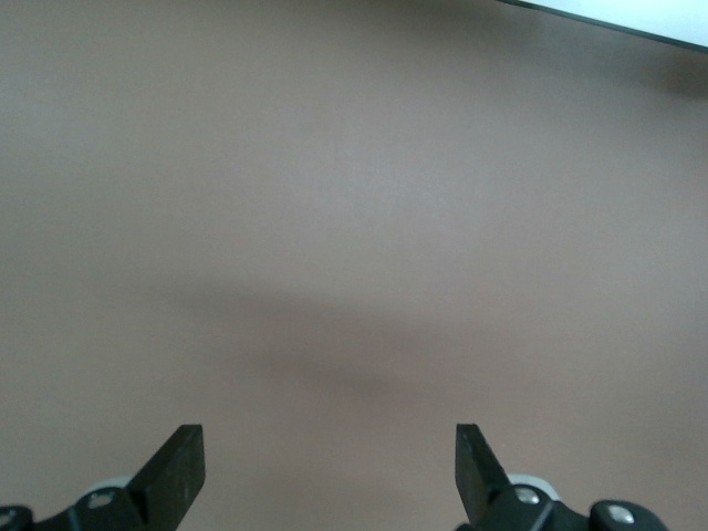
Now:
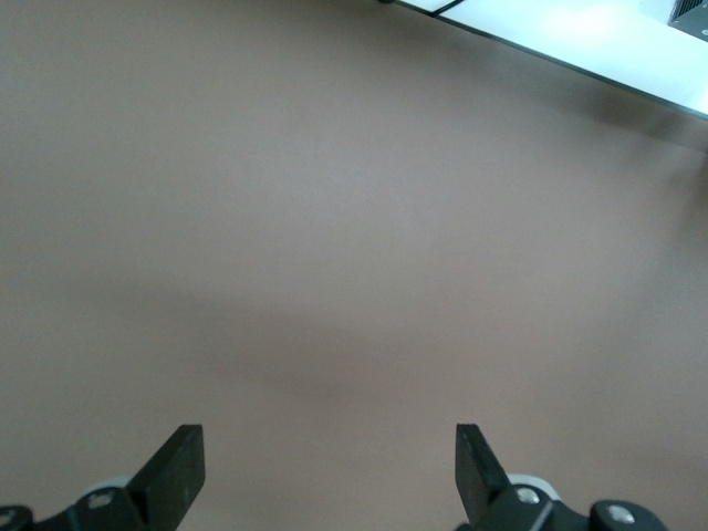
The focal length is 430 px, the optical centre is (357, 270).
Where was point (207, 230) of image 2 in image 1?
[224, 248]
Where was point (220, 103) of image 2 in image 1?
[232, 109]
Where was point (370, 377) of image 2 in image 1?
[408, 403]
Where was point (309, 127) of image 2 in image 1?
[328, 128]
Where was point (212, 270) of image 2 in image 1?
[232, 290]
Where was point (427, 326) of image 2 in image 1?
[472, 345]
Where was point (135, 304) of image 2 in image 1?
[154, 329]
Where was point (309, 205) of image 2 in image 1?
[332, 214]
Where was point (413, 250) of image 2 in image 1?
[451, 259]
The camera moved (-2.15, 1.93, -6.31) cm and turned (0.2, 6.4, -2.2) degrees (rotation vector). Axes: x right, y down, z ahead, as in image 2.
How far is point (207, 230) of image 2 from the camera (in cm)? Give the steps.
Match in image 1: (224, 248)
Lens distortion: small
With the camera's turn undone = (224, 248) rotated by (-0.2, -6.4, 2.2) degrees = (170, 242)
Parallax in x = 170 − 207 = -37 px
Pixels from centre = 170 − 357 = -187 px
Depth = (focal length × move right − pixels from centre × move ahead) ÷ parallax = (430 × (-2.15) − (-187) × (-6.31)) ÷ (-37) = (-924.5 − 1179.97) ÷ (-37) = -2104.47 ÷ (-37) = 56.9 cm
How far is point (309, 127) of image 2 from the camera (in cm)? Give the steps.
Match in image 1: (328, 128)
Lens distortion: small
With the camera's turn undone = (328, 128) rotated by (-0.2, -6.4, 2.2) degrees = (285, 126)
Parallax in x = 285 − 309 = -24 px
Pixels from centre = 285 − 357 = -72 px
Depth = (focal length × move right − pixels from centre × move ahead) ÷ parallax = (430 × (-2.15) − (-72) × (-6.31)) ÷ (-24) = (-924.5 − 454.32) ÷ (-24) = -1378.82 ÷ (-24) = 57.5 cm
